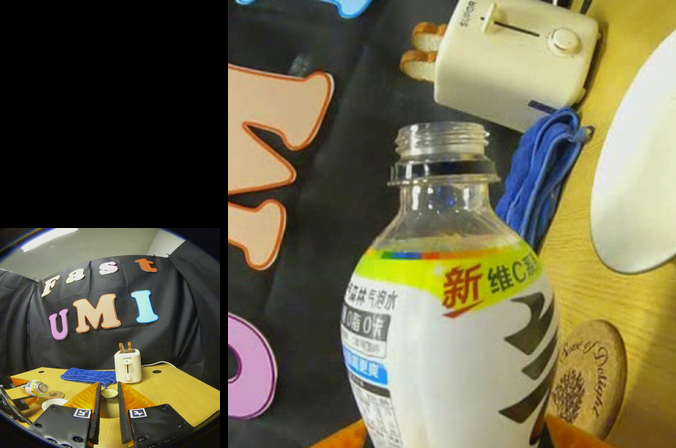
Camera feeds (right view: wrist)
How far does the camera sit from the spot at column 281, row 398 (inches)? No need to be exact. 26 in.
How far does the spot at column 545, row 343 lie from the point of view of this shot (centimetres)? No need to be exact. 10 cm.
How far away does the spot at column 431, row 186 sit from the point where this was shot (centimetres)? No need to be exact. 11 cm.
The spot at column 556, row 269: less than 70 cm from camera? Yes.
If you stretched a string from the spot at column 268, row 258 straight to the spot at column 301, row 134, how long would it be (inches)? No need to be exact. 9 in.
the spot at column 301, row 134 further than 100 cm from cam No.
